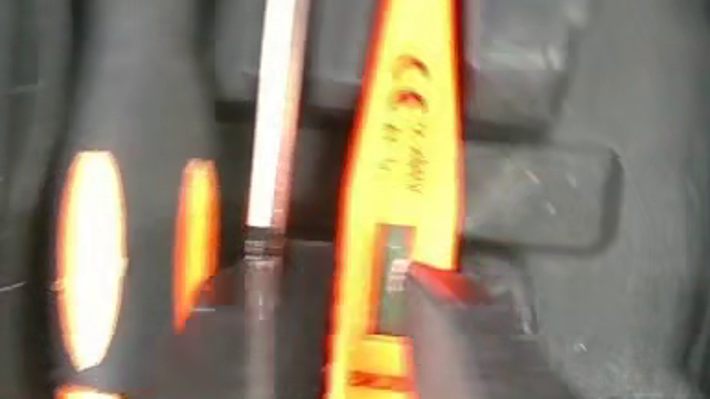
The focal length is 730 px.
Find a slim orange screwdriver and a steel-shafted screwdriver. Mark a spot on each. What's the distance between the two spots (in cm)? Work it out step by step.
Slim orange screwdriver: at (403, 190), depth ~ 10.8 cm
Steel-shafted screwdriver: at (137, 199), depth ~ 10.5 cm
Offset across the image ~ 3.9 cm
Depth offset = 10.8 - 10.5 = 0.3 cm
Total distance = sqrt(offset across the image**2 + depth offset**2) = sqrt(3.9**2 + 0.3**2) = 3.9 cm
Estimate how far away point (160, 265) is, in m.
0.106
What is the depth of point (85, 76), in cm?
10.6
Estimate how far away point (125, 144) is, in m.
0.104
